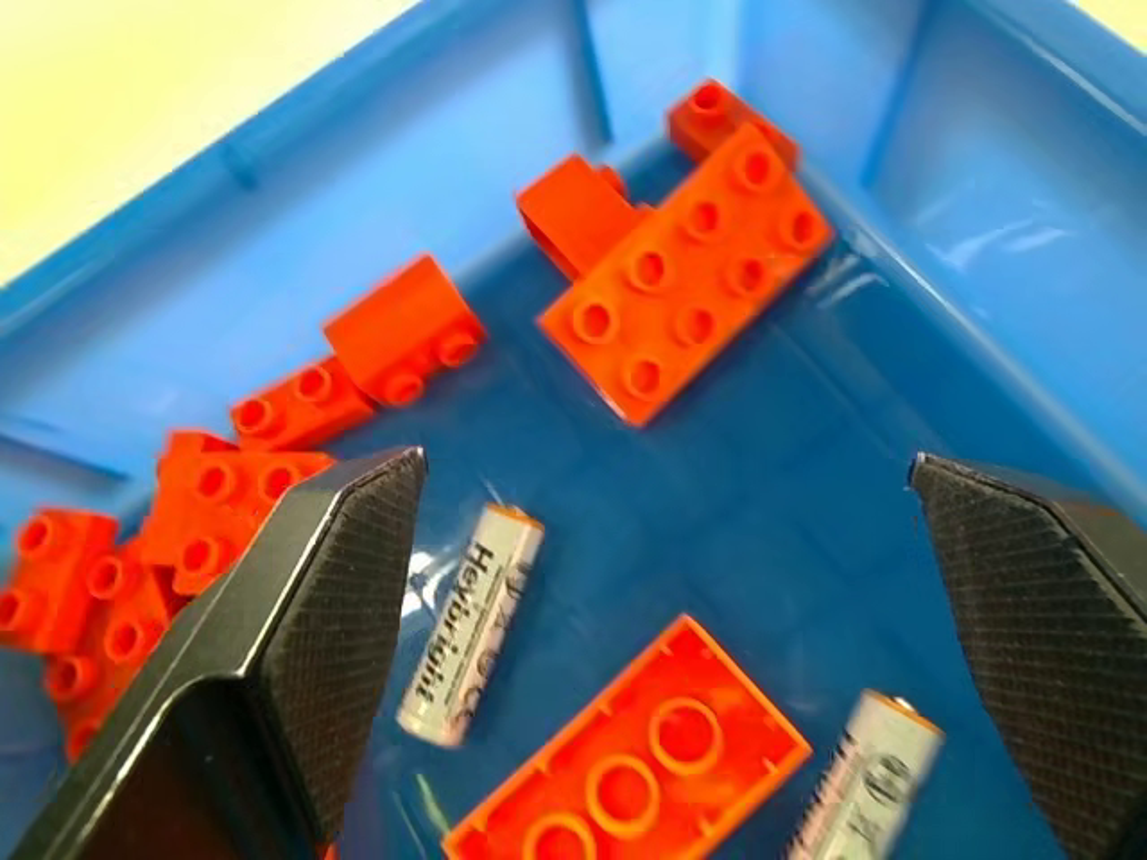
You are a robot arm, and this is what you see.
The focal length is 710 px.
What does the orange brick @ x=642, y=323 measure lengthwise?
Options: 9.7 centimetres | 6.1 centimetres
6.1 centimetres
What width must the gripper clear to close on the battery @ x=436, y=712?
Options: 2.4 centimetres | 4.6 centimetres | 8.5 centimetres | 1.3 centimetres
1.3 centimetres
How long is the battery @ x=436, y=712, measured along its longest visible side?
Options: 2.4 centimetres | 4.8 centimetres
4.8 centimetres
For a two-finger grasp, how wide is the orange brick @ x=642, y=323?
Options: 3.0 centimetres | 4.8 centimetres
3.0 centimetres
